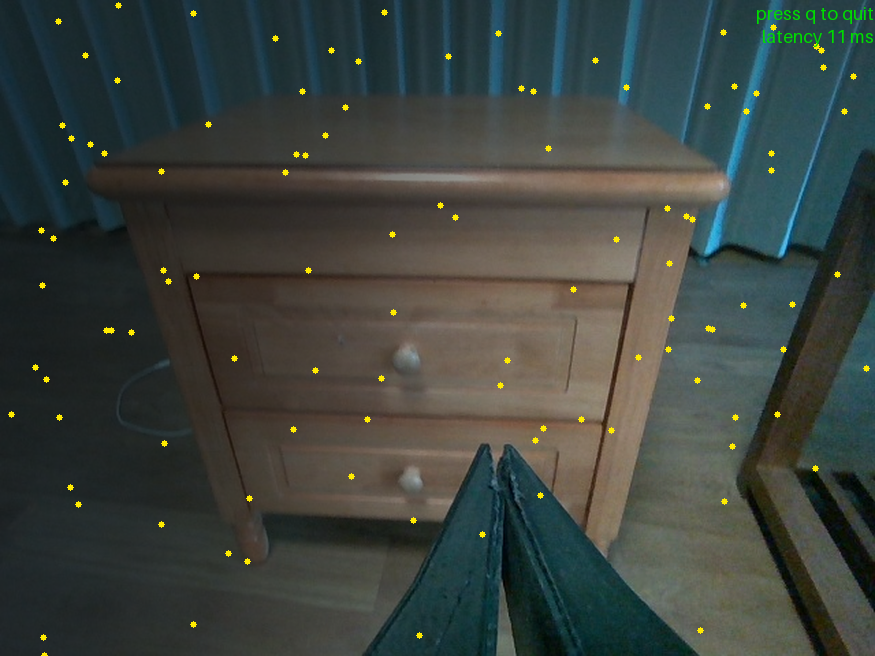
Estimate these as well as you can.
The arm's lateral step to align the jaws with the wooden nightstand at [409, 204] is 31 millimetres left.
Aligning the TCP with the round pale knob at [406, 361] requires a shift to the left.
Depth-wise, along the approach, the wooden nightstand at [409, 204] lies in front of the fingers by 321 millimetres.
